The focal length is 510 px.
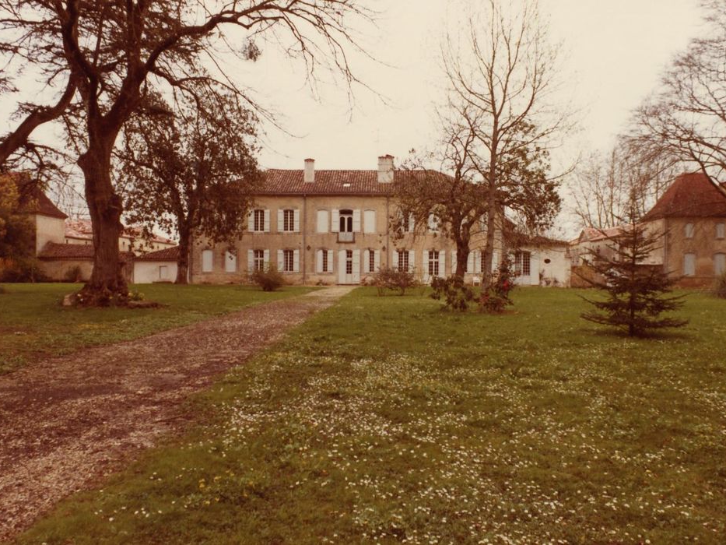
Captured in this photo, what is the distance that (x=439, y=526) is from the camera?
330cm

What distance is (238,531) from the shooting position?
3.19 metres

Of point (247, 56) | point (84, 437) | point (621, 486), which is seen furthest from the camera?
point (247, 56)

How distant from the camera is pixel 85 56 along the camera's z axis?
14804 millimetres

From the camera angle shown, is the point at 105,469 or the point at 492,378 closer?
the point at 105,469

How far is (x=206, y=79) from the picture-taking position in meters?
14.9

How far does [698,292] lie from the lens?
30.9 metres

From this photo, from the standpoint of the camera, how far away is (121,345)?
9767 millimetres

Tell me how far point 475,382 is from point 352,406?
2.17 meters

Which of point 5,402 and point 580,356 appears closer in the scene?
point 5,402

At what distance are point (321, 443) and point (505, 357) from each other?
5.14 meters

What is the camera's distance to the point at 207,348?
31.7 ft

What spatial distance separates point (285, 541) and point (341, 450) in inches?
58.5

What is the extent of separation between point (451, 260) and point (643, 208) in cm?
1570

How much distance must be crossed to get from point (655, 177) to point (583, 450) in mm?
26594

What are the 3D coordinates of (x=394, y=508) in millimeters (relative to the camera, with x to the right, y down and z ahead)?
(224, 1644, 3533)

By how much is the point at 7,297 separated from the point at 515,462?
19864 millimetres

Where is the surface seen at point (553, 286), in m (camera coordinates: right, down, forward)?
(16.40, 1.24, 43.33)

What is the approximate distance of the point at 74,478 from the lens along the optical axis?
389cm

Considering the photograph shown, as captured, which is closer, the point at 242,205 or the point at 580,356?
the point at 580,356

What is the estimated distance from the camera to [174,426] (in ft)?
16.9

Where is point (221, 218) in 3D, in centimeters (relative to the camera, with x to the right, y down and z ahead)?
(-936, -358, 3360)

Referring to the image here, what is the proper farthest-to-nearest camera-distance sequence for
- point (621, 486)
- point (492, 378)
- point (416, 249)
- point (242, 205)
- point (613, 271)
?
point (416, 249), point (242, 205), point (613, 271), point (492, 378), point (621, 486)
